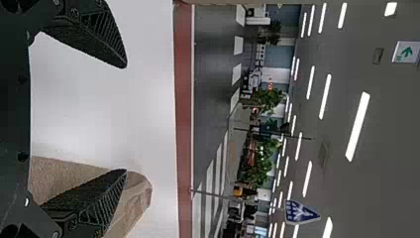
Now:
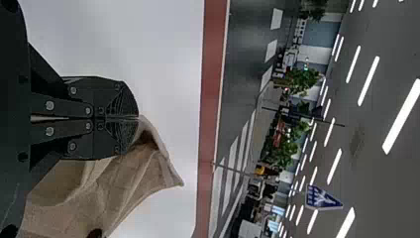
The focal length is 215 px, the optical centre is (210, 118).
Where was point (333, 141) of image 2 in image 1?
[303, 154]
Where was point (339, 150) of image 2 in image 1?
[309, 162]
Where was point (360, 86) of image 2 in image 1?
[319, 102]
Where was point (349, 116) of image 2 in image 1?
[313, 129]
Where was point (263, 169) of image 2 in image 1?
[241, 189]
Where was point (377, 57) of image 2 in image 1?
[329, 74]
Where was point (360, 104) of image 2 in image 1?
[321, 118]
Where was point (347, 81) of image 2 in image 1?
[307, 98]
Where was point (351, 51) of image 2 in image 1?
[307, 70]
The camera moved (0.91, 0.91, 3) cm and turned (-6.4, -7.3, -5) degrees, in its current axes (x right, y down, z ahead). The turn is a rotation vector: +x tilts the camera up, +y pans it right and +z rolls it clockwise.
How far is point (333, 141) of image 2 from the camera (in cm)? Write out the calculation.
Same point in image 1: (303, 154)
Lens distortion: small
With the camera's turn undone = (303, 154) rotated by (6.4, 7.3, 5) degrees = (333, 141)
Parallax in x = 333 - 333 = 0 px, too small to triangulate
Depth by eye: about 749.2 cm
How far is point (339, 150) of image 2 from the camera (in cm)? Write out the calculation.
Same point in image 1: (309, 162)
Lens distortion: small
With the camera's turn undone = (309, 162) rotated by (6.4, 7.3, 5) degrees = (339, 150)
Parallax in x = 339 - 339 = 0 px, too small to triangulate
Depth by eye: about 647.2 cm
